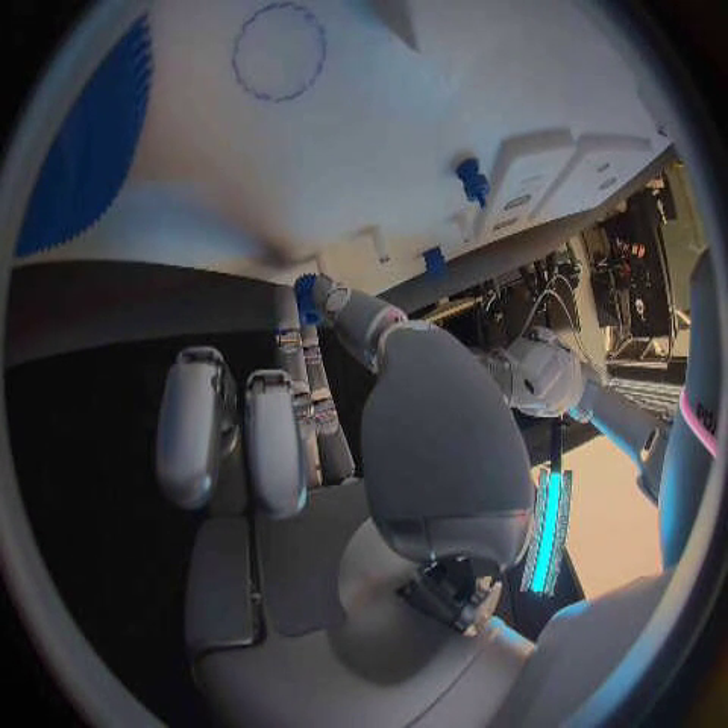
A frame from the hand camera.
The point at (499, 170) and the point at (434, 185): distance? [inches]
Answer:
The direct distance between the point at (499, 170) and the point at (434, 185) works out to 1.7 in.
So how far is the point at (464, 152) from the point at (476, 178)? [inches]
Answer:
The 3D distance between the point at (464, 152) and the point at (476, 178) comes to 0.6 in.
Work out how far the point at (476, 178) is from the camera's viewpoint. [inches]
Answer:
The camera's distance to the point at (476, 178) comes out to 3.3 in.
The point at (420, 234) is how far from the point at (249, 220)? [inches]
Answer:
The estimated distance from the point at (420, 234) to the point at (249, 220) is 5.1 in.
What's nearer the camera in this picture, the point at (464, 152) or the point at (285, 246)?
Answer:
Looking at the point at (464, 152) and the point at (285, 246), what sits nearer the lens is the point at (464, 152).
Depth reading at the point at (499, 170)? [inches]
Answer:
Relative to the camera, the point at (499, 170) sits at a depth of 3.3 in.
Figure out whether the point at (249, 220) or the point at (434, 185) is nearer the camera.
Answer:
Between the point at (434, 185) and the point at (249, 220), the lens is nearest to the point at (249, 220).
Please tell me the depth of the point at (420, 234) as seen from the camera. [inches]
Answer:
The camera's distance to the point at (420, 234) comes out to 6.0 in.
